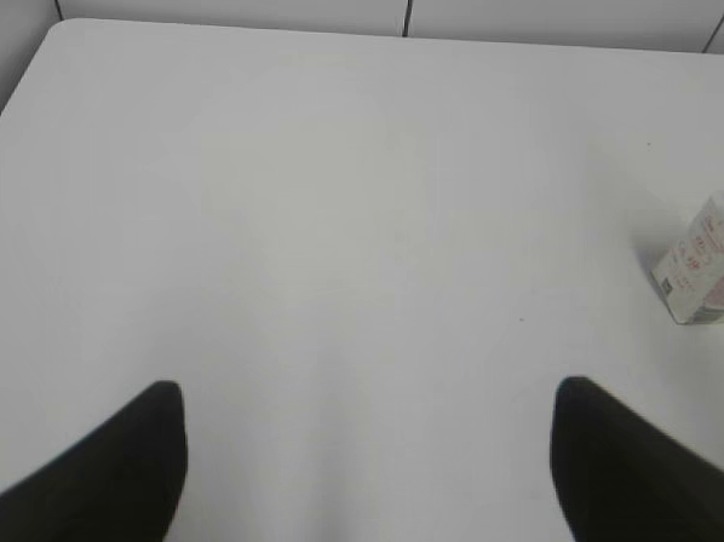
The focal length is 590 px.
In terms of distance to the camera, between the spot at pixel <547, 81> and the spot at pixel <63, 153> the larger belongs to the spot at pixel <547, 81>.
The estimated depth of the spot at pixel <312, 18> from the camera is 69cm.
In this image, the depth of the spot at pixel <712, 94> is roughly 67cm.
